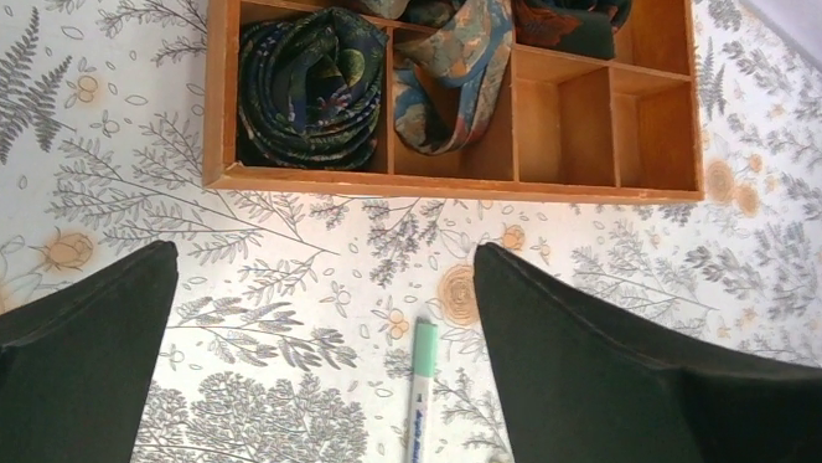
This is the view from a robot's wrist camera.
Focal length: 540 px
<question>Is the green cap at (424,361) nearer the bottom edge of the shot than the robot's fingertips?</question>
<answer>yes</answer>
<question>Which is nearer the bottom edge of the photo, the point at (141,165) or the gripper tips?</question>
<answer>the gripper tips</answer>
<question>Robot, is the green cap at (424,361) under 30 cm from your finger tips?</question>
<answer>yes</answer>
